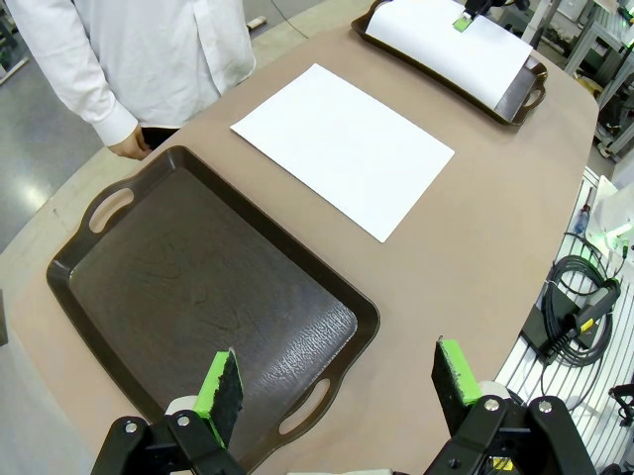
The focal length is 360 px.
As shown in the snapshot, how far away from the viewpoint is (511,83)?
62.6 cm

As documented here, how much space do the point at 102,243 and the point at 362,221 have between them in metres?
0.374

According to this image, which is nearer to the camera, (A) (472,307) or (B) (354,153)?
(A) (472,307)

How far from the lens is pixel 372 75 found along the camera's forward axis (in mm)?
605

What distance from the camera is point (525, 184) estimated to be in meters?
0.533

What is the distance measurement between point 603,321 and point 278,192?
73.1 cm

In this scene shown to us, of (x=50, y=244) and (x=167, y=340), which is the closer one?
(x=167, y=340)

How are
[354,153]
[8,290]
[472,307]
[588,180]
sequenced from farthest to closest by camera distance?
[8,290] → [588,180] → [354,153] → [472,307]

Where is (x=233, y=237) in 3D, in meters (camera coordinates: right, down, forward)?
(-0.108, -0.004, 0.468)

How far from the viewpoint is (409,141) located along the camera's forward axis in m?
0.549

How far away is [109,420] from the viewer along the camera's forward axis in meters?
0.368

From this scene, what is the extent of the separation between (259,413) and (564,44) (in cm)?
322.9

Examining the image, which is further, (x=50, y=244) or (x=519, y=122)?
(x=50, y=244)

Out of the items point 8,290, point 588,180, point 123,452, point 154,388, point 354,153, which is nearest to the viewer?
point 123,452

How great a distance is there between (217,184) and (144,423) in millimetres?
425

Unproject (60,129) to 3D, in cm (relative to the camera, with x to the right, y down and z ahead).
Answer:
(-146.2, -64.0, 162.7)

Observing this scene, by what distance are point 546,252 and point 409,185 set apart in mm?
250

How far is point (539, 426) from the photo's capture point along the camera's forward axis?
3.05 inches

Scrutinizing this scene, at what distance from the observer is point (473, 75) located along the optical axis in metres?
0.591

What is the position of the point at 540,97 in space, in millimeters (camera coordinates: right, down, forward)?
(452, -286, 577)

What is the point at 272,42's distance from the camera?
1.966 meters

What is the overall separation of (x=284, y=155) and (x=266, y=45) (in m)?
1.799

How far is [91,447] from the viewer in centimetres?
35.0
